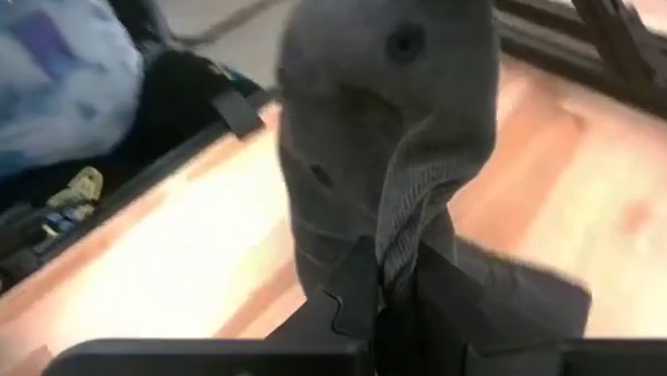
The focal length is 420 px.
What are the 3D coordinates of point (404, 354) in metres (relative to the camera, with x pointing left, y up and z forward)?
(-0.015, -0.034, 0.085)

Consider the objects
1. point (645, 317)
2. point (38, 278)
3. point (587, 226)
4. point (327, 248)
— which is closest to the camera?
point (327, 248)

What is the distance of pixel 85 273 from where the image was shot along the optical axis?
0.950 feet

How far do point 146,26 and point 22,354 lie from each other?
887mm

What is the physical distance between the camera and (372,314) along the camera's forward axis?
6.6 cm

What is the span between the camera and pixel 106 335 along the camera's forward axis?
261mm

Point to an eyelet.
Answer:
[405, 40]

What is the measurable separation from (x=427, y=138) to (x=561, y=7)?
361mm

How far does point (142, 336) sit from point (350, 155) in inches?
8.25

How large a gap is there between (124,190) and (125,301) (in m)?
0.095

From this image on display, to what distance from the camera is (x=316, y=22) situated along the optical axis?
0.106 m

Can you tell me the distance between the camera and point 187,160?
0.340 metres

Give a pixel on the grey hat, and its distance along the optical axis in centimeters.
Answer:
[388, 235], 9.3 centimeters

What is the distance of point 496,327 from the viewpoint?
6.1 centimetres

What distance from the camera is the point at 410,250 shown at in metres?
0.091

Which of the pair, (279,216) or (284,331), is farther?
(279,216)

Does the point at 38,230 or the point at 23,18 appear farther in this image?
the point at 23,18

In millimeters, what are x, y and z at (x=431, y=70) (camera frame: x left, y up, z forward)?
(-22, 26, 91)

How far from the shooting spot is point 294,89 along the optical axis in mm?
121
